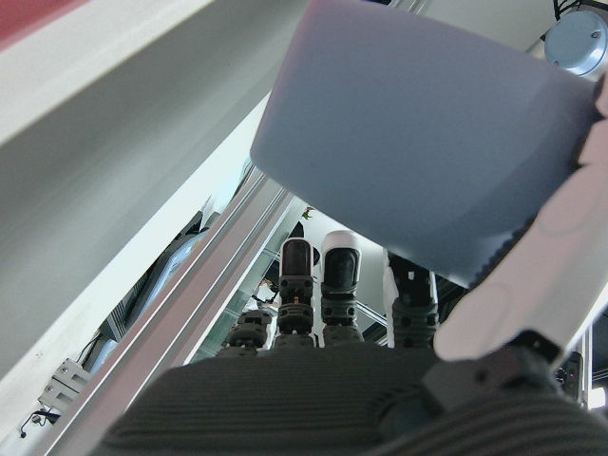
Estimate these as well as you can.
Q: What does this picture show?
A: It shows a tilted, close-up view of a dark mechanical hand with jointed fingers near a smooth grey-purple object, with a pale surface on the left and a cluttered room behind.
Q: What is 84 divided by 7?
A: 84 divided by 7 is 12.
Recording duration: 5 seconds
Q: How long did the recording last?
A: The recording lasted 5 seconds.
Q: Find the distance between the spot at [387, 21] and the camera.
A: 10.6 cm.
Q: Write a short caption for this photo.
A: A black robotic hand reaches beside a smooth, pale grey-purple object in a bright indoor space.
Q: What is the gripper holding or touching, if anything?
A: A smooth, pale grey-purple object
